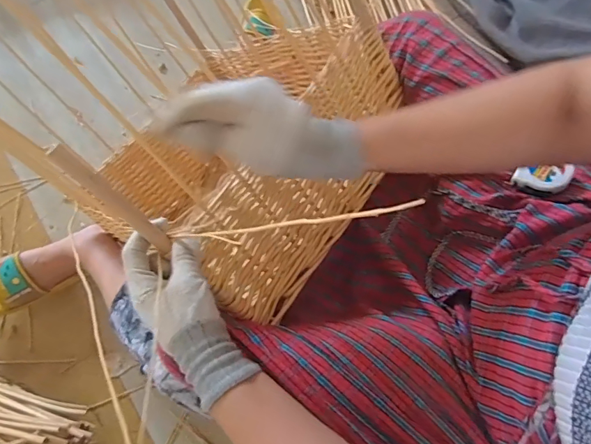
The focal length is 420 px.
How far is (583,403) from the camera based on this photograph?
0.246 metres

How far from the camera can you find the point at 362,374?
1.411 ft

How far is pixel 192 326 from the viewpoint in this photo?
0.359 metres

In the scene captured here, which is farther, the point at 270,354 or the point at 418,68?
the point at 418,68

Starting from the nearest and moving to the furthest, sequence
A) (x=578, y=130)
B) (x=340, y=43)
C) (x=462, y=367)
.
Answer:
(x=578, y=130) < (x=462, y=367) < (x=340, y=43)

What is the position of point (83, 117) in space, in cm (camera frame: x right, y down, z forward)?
(-46.1, -22.7, 90.1)

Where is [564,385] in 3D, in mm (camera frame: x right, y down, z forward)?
(164, 100, 270)

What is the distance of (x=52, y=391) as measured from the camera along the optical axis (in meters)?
0.684

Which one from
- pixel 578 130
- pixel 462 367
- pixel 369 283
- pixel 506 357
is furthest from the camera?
pixel 369 283

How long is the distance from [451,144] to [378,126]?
0.065m

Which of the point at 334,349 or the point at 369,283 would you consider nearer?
the point at 334,349

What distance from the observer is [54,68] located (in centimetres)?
87.8

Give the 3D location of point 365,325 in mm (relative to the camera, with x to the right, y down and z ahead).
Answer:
(77, 115, 478)

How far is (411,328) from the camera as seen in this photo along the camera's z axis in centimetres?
47.5

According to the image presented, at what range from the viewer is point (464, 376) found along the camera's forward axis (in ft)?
1.400

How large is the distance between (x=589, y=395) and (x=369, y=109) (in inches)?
16.13

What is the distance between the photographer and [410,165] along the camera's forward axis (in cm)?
38.5

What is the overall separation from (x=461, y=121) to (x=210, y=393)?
0.308 m

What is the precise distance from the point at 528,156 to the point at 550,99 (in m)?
0.050

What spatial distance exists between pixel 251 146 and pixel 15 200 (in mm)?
704

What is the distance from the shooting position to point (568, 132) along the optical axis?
1.158 feet

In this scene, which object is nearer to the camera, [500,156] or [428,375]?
[500,156]

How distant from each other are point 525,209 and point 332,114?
24.2 cm
